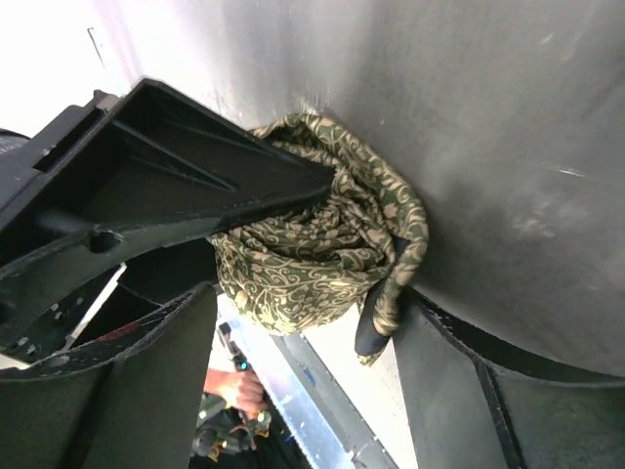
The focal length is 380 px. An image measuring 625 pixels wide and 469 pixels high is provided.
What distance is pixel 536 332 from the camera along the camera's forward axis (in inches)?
4.09

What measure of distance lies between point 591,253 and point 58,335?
0.17 m

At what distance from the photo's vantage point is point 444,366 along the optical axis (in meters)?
0.09

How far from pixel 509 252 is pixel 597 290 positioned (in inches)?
0.83

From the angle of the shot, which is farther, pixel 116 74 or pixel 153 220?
pixel 116 74

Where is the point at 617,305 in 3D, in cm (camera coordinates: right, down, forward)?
(6.5, 1.4, 8.1)

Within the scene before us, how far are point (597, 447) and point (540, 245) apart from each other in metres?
0.05

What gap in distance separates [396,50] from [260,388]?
0.87 m

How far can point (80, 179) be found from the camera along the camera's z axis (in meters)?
0.12

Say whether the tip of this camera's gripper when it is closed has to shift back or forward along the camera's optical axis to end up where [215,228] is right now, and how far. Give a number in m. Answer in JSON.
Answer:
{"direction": "back", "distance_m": 0.021}

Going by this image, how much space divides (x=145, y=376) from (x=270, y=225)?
67 mm

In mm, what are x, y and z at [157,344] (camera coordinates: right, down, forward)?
(-37, 25, 91)

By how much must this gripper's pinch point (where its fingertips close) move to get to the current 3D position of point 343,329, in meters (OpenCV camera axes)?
(0.023, 0.038, 0.093)

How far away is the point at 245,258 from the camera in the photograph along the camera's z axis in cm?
13.7

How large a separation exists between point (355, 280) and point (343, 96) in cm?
6.3

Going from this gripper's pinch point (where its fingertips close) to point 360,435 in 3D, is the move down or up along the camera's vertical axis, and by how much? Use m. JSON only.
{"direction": "down", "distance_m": 0.146}

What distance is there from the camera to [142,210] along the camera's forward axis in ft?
0.41

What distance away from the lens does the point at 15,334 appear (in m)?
0.11

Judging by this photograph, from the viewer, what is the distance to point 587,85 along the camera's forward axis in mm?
67

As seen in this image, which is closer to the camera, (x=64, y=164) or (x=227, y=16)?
(x=64, y=164)

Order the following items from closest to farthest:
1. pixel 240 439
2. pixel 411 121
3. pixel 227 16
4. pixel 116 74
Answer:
pixel 411 121 → pixel 227 16 → pixel 116 74 → pixel 240 439

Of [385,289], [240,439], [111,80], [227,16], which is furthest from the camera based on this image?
[240,439]

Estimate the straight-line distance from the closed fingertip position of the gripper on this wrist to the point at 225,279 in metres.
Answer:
0.03

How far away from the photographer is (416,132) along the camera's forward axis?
10.8 centimetres

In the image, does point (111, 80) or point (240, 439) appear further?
point (240, 439)

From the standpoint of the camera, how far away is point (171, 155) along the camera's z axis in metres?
0.13

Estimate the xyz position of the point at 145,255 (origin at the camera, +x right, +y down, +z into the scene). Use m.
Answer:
(-0.073, 0.008, 0.168)
